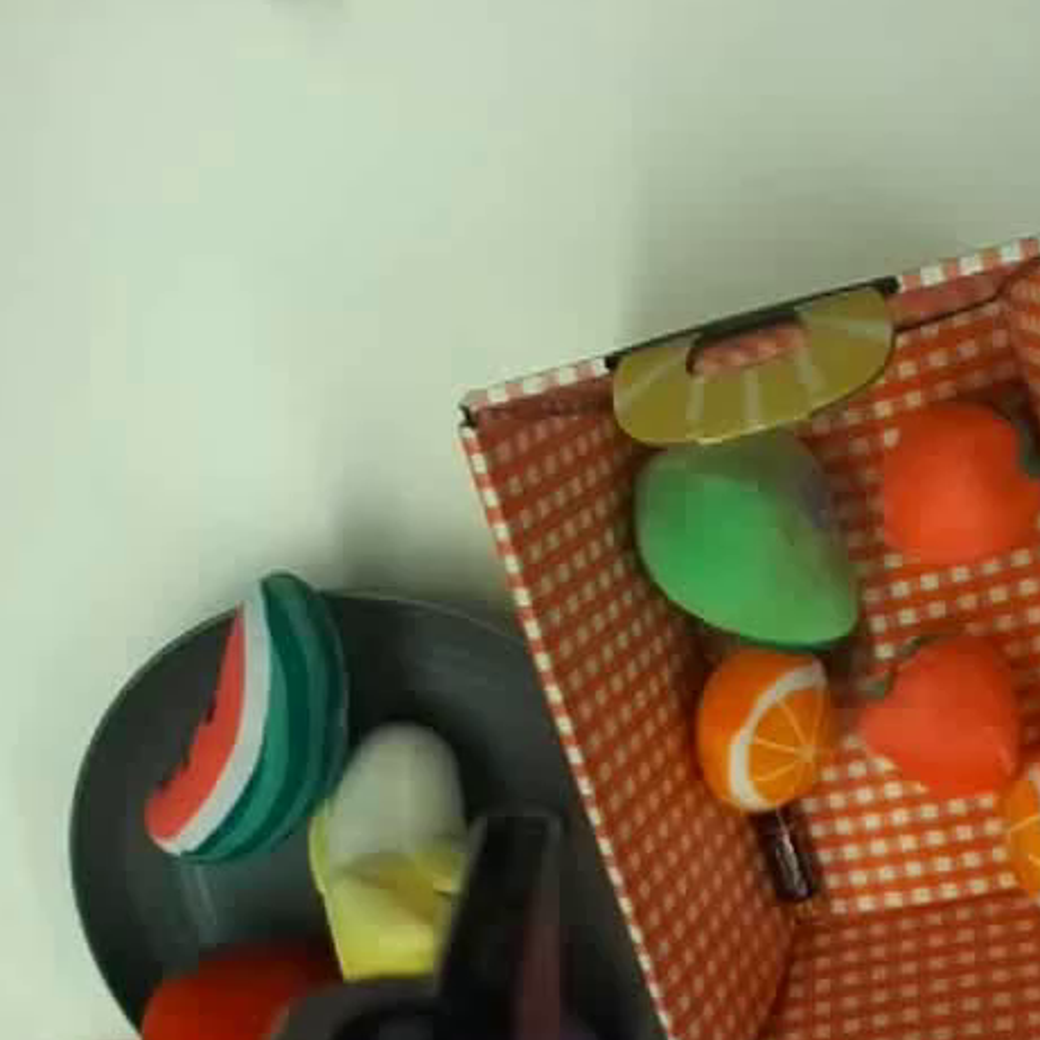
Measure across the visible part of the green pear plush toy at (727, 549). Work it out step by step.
True size ≈ 6.3 cm
Opposite edges: (642, 563), (836, 532)
Size in the image = √((836 − 642)² + (563 − 532)²) = 196 px
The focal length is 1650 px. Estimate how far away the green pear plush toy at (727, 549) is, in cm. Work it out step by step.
Distance = focal length × true size / size in the image = 1650 × 6.3 / 196 = 53.0 cm
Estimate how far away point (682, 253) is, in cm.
55.3
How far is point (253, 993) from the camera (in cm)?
62.2
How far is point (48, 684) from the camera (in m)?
0.657
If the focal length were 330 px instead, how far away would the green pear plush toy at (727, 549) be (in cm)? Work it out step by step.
Distance = focal length × true size / size in the image = 330 × 6.3 / 196 = 10.6 cm
